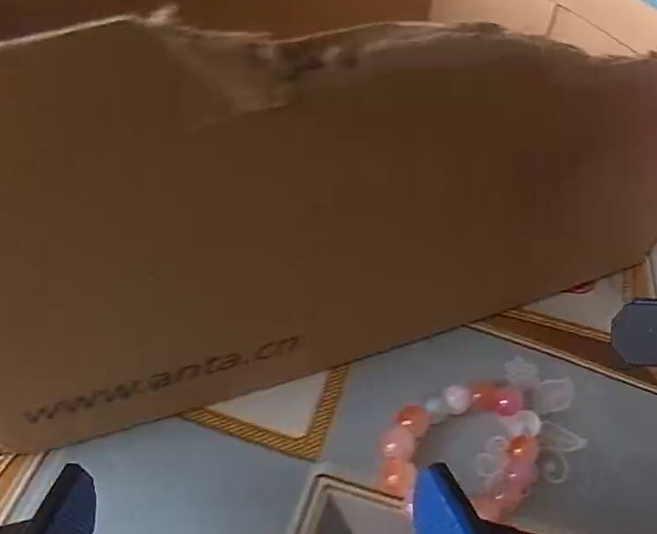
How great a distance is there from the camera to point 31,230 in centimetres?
8.3

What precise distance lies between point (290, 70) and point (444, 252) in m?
0.079

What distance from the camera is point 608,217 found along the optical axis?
18.6 centimetres

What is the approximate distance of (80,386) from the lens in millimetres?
118

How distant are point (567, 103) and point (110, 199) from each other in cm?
11.0

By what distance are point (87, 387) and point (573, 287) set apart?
0.637ft

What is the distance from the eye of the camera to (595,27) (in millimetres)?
233

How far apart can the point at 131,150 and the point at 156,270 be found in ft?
0.097

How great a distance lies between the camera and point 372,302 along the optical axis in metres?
0.150

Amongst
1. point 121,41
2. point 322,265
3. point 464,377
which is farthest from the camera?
point 464,377

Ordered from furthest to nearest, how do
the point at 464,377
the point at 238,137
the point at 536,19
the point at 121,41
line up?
the point at 536,19
the point at 464,377
the point at 238,137
the point at 121,41

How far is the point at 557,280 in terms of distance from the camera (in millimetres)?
203

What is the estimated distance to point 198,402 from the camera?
0.483 ft

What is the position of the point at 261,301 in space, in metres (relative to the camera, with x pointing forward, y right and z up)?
(0.127, -0.016, -0.008)

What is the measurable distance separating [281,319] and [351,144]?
52mm

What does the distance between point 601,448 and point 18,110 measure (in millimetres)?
189

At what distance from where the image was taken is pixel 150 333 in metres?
0.117

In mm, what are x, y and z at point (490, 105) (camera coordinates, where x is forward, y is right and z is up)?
(114, 36, 36)

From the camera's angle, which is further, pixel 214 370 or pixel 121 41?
pixel 214 370

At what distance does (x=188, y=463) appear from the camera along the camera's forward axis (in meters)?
0.138

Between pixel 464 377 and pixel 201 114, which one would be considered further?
pixel 464 377

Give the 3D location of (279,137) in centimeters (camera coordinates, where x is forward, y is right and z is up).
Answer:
(9.6, -0.8, 2.3)
